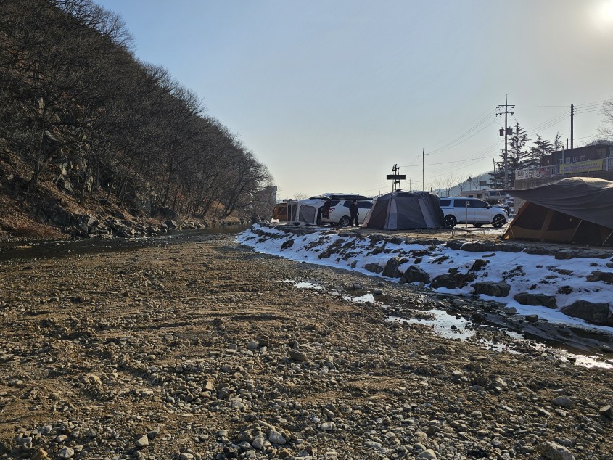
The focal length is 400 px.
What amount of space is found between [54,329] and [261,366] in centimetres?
353

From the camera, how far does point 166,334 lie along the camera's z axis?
6.01m

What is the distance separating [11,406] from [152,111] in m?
42.2

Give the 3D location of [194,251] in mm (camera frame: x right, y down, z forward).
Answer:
(-5402, 1023, 19331)

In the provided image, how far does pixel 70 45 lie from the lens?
2774 centimetres

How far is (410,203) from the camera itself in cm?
2223

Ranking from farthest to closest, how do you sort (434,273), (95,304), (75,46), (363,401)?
(75,46), (434,273), (95,304), (363,401)

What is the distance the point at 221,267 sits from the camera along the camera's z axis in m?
13.7

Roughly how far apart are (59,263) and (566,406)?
15126 mm

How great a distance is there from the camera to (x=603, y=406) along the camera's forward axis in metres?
4.12

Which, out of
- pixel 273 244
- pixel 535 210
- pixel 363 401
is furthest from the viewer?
pixel 273 244

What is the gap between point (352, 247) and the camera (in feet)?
52.8

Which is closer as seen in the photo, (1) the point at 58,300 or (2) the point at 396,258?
(1) the point at 58,300

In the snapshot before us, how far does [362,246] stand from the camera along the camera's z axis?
15.8 metres

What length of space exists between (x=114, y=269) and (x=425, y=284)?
9.48 meters

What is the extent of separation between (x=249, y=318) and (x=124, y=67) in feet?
138

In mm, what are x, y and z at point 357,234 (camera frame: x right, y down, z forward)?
(2202, 195, 17782)

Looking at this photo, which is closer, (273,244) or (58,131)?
(273,244)

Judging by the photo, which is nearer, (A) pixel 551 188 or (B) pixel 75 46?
(A) pixel 551 188

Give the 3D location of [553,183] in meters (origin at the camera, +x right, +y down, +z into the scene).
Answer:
(7.94, -1.52, 13.34)

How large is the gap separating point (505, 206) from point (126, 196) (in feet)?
131

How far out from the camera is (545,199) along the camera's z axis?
13.0 m

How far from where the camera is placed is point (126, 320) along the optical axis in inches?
267
